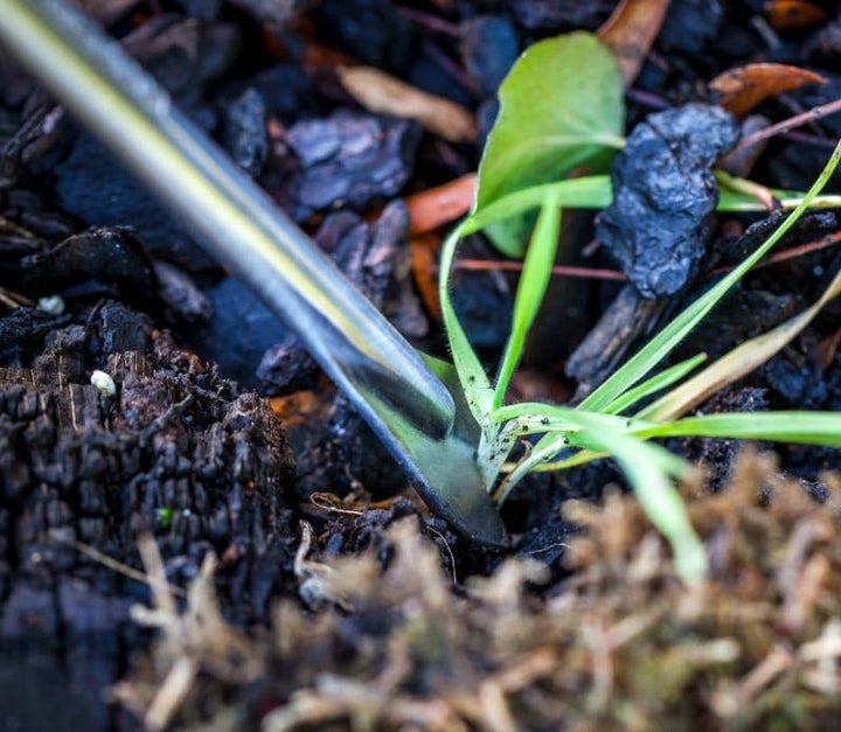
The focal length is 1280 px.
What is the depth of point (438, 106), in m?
0.341
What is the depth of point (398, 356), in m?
0.257
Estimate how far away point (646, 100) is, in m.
0.324
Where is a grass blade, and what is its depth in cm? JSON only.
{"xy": [530, 291], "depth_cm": 22.1}
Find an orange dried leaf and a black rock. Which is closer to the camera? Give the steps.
Orange dried leaf: pixel (408, 103), depth ≈ 34.0 cm
Black rock: pixel (666, 195), depth ≈ 29.1 cm
Compare the depths: 29.1 < 34.0
Answer: black rock
